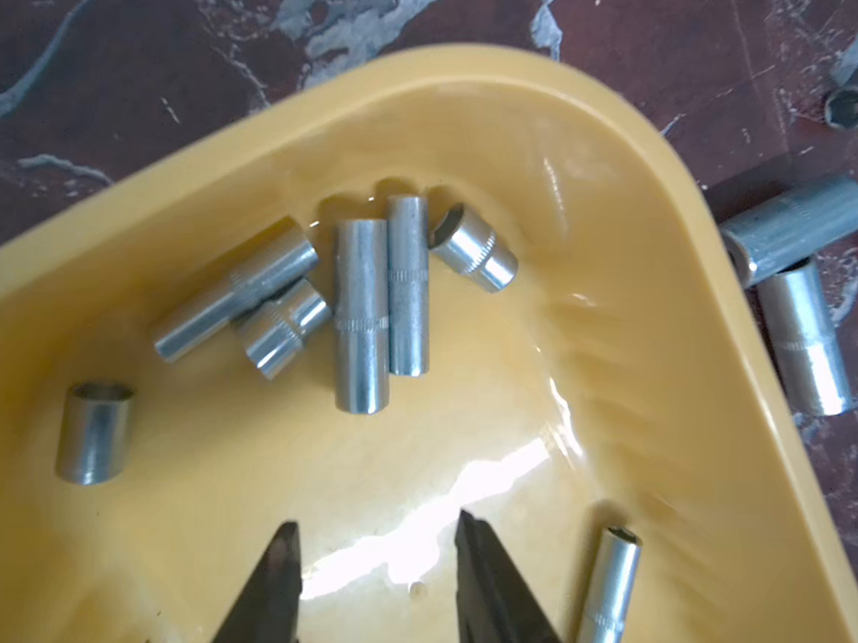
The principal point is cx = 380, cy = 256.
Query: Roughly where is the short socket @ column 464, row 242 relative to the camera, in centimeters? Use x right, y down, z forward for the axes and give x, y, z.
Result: (2.2, -0.5, 13.4)
